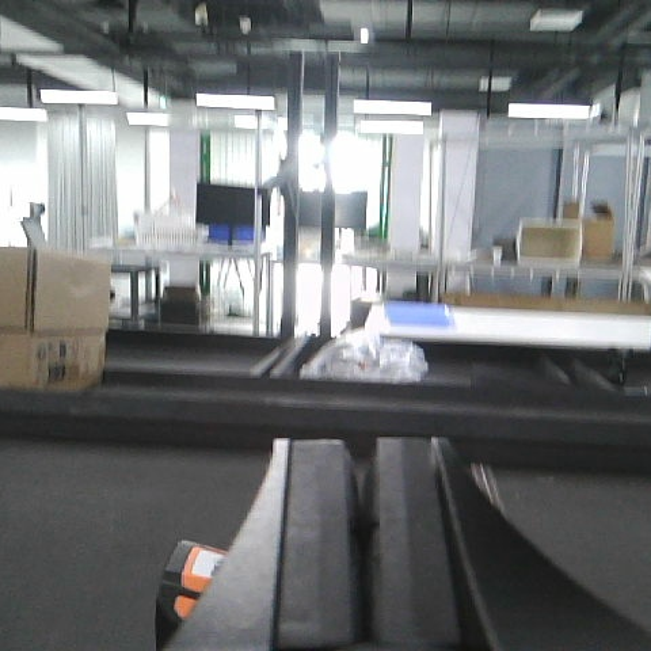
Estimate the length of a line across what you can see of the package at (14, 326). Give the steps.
True size ~ 21.3 cm
Endpoints: (12, 387), (17, 249)
Size in pixels = sqrt((17 - 12)**2 + (387 - 249)**2) = 138 px
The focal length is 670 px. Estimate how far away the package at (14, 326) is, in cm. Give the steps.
Depth = focal length * true size / size in pixels = 670 * 21.3 / 138 = 103.4 cm
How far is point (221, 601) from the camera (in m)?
0.08
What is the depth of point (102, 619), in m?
0.60
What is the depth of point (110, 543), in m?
0.73
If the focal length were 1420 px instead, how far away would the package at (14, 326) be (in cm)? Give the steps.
Depth = focal length * true size / size in pixels = 1420 * 21.3 / 138 = 219.2 cm
